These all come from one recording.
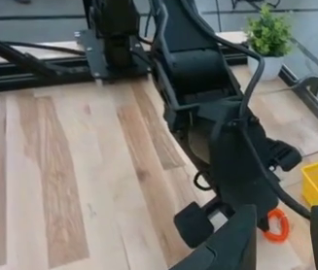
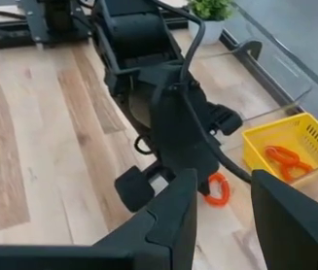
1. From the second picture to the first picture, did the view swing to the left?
yes
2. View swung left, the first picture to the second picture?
no
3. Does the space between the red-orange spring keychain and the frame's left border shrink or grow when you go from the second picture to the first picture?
grow
